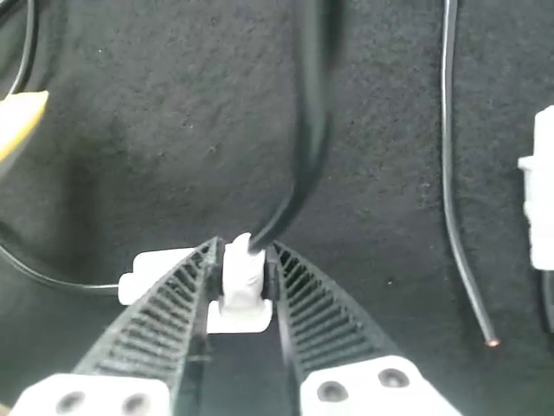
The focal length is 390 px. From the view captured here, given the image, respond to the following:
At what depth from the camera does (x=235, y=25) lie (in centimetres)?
15.7

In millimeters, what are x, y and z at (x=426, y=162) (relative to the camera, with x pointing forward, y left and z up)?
(145, -57, 15)

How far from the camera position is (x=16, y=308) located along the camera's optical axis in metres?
0.161

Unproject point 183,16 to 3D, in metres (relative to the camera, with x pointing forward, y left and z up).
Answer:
(0.159, 0.036, 0.075)

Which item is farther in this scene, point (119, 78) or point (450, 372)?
point (119, 78)

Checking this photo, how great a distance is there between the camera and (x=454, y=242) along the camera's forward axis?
0.462 ft

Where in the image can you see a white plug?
[235, 290]

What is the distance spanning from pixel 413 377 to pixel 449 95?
107 millimetres

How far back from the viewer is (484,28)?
14.5 centimetres

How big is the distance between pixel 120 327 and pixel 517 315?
130 millimetres

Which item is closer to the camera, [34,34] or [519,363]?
[519,363]

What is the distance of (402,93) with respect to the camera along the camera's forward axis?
0.484 feet

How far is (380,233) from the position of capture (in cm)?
14.5

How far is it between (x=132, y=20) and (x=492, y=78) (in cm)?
14.2

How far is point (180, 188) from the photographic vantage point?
155 millimetres

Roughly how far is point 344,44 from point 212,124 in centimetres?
5.9

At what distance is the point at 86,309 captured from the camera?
15.7cm
